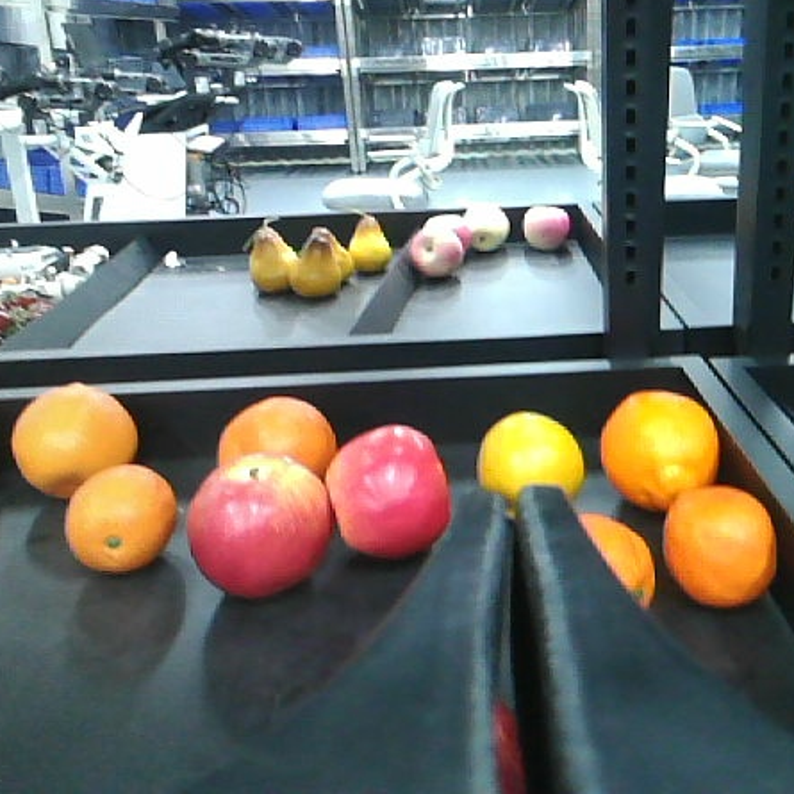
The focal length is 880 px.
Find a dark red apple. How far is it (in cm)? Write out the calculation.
Pixel: (257, 525)
Endpoints: (233, 462), (288, 588)
Size in pixels = √((288 − 233)² + (588 − 462)²) = 137 px
Actual size ≈ 9.4 cm
Distance from the camera = focal length × actual size ÷ size in pixels = 880 × 9.4 ÷ 137 = 60.4 cm
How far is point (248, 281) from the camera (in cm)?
140.6
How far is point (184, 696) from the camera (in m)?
0.521
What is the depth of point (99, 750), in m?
0.483
